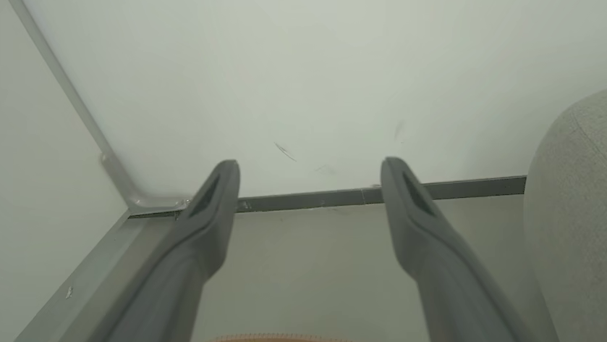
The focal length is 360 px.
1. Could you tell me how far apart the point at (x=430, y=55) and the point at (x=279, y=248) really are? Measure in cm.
The 3D distance between the point at (x=430, y=55) and the point at (x=279, y=248) comes to 52.0 cm.
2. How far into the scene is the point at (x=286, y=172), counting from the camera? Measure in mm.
The point at (x=286, y=172) is at a depth of 898 mm.
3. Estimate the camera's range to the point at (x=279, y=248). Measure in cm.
The distance between the lens and the point at (x=279, y=248) is 84.9 cm.
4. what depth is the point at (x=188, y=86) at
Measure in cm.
Relative to the camera, the point at (x=188, y=86) sits at a depth of 82.2 cm.
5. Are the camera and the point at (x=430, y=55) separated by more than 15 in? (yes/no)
yes
